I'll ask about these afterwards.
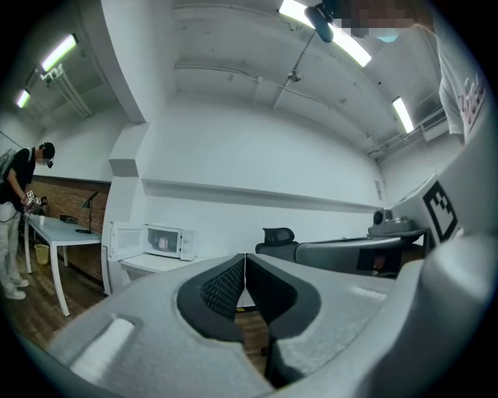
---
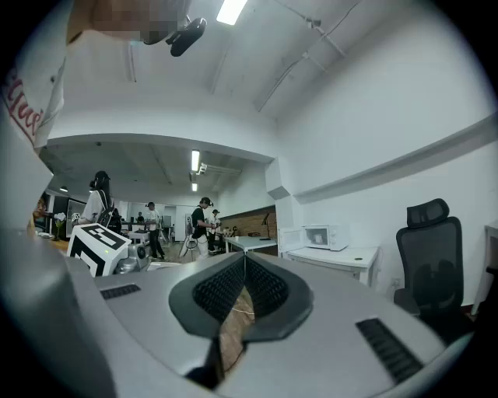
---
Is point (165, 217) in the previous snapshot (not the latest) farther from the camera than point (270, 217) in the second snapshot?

nope

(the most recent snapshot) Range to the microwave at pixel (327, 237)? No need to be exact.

1.0 m

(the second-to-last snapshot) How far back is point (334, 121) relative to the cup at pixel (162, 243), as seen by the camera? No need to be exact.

1.1 m

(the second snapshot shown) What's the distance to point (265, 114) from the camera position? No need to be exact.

2.1 m

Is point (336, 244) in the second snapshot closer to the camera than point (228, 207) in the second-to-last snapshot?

yep

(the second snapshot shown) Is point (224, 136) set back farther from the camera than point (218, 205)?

nope

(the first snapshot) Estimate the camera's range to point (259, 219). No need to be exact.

1.4 m

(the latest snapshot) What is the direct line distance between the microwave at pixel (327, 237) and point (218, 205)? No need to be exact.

5.8 m

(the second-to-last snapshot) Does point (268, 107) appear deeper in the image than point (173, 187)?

yep

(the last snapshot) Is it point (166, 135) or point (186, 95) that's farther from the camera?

point (186, 95)

